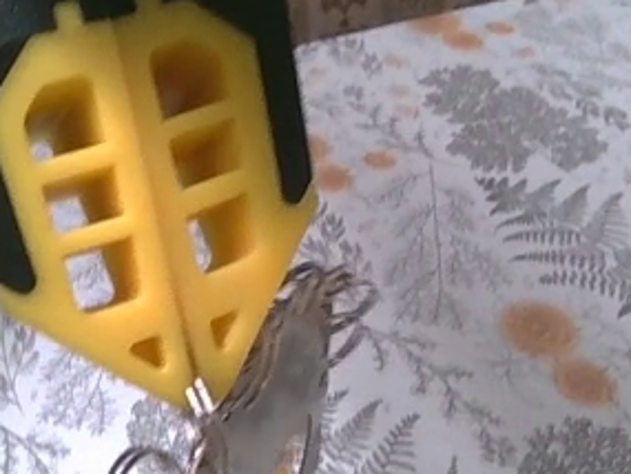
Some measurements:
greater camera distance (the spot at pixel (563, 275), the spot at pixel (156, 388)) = spot at pixel (563, 275)
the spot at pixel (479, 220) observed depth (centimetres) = 56.4
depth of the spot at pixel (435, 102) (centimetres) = 67.1
